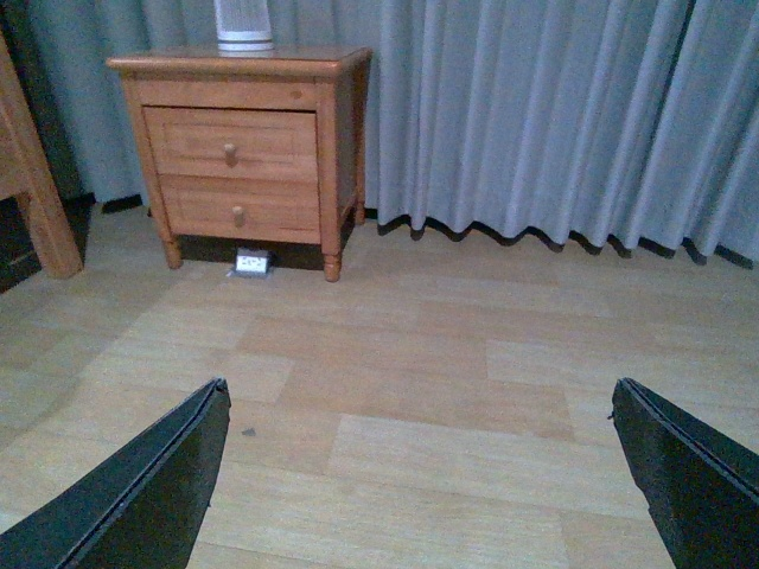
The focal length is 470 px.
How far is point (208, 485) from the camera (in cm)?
9.1
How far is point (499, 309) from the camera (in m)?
1.095
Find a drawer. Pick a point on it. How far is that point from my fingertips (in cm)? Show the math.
Where the fingertips would meet: pixel (416, 396), depth ≈ 10.0 cm
Drawer: pixel (254, 145), depth ≈ 96.9 cm
Ahead = object depth - fingertip depth = 96.9 - 10.0 = 86.9 cm
Right of the fingertips ≈ -26.6 cm
Down from the fingertips ≈ -32.1 cm
Straight-line distance = √(ahead² + right² + down²) = √(86.9² + (-26.6)² + (-32.1)²) = 96.4 cm
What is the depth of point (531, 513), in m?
0.661
